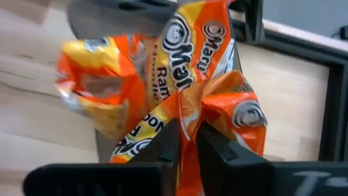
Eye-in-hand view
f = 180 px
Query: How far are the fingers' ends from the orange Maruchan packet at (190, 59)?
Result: 1.6 inches.
